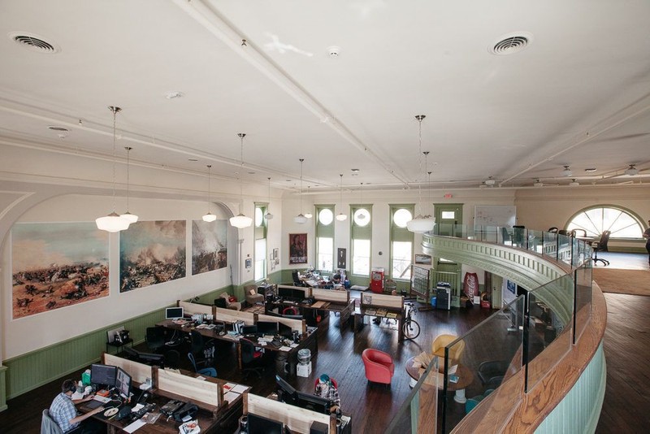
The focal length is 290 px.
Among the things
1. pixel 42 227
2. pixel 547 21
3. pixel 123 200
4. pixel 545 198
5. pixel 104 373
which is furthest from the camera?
pixel 545 198

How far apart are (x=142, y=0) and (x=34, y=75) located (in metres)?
2.21

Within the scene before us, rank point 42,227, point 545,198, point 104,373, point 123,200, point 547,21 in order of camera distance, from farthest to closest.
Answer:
point 545,198, point 123,200, point 42,227, point 104,373, point 547,21

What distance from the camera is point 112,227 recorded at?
174 inches

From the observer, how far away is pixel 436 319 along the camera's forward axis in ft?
42.7

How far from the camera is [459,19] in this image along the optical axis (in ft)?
7.42

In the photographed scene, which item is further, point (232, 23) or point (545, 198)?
point (545, 198)

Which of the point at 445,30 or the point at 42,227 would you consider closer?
the point at 445,30

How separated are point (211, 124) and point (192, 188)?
6531 mm

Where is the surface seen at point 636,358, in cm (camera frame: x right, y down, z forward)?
(449, 203, 415)

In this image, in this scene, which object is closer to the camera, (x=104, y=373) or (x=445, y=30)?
(x=445, y=30)

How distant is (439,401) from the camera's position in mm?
2051

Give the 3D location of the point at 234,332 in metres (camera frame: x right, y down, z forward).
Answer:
(-2.80, 3.55, 8.88)

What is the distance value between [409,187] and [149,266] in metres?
12.2

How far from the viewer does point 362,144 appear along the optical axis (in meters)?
6.24

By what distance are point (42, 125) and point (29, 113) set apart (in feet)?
2.85

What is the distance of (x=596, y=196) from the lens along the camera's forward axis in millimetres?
13516

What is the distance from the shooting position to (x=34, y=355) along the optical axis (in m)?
7.00

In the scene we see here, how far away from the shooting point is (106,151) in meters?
7.01

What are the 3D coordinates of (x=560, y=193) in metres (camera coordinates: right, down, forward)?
(11.61, -1.18, 14.20)

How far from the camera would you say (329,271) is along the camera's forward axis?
724 inches

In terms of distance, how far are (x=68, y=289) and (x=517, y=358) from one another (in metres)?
10.0

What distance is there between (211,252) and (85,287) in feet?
16.0
